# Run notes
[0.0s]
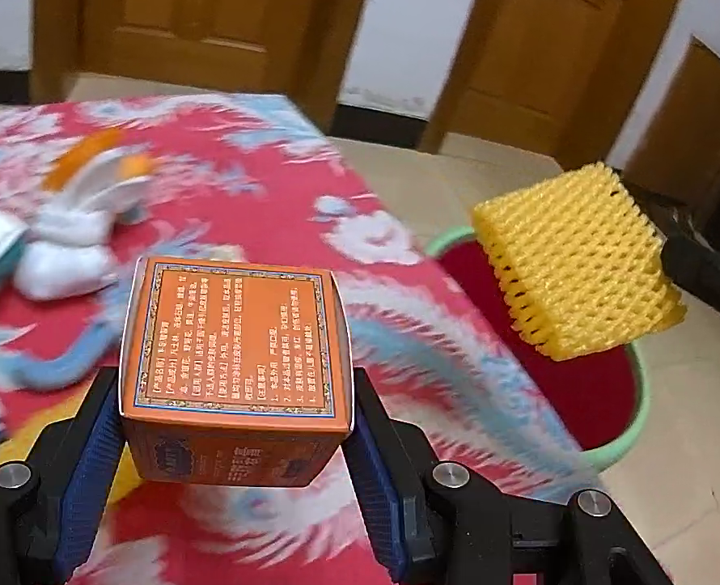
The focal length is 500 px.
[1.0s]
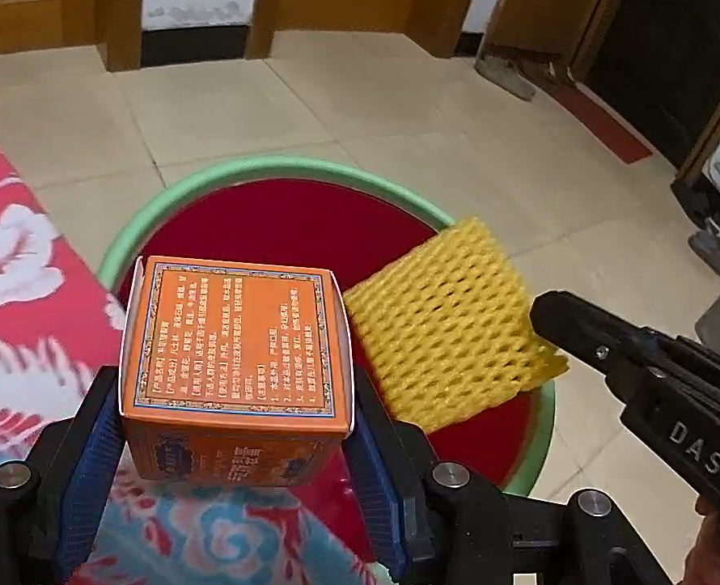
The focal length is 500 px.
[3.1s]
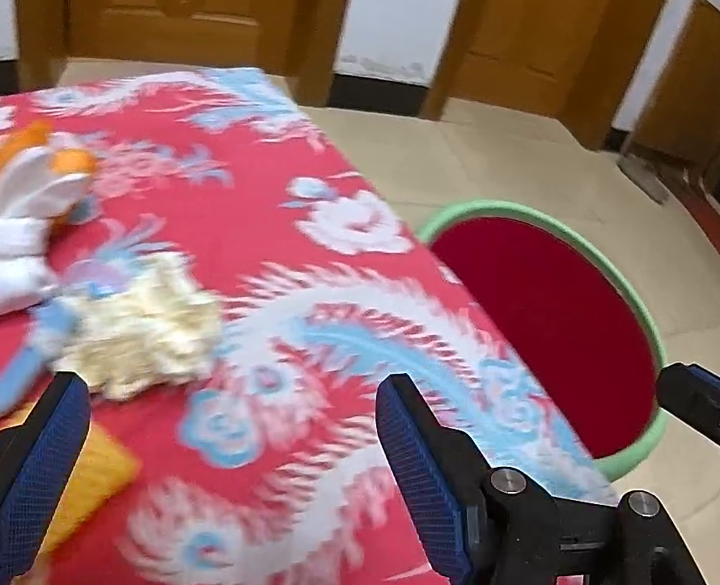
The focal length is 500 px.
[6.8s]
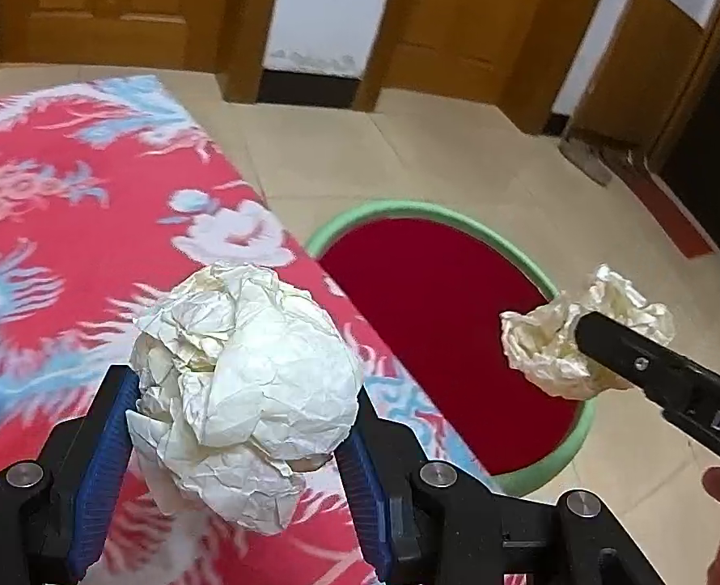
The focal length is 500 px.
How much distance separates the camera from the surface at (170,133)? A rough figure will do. 35 centimeters
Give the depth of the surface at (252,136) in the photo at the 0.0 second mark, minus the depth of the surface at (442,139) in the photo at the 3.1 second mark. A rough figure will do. -122 centimeters
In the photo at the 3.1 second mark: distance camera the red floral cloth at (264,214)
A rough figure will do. 30 centimeters
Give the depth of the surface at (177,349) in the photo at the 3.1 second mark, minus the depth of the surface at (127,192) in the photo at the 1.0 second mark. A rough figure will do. -78 centimeters
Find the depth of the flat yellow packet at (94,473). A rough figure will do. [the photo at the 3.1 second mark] 15 centimeters
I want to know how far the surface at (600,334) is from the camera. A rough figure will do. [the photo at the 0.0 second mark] 18 centimeters
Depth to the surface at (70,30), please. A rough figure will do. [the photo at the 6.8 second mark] 126 centimeters
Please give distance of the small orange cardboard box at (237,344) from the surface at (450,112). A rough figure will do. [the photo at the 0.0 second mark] 176 centimeters
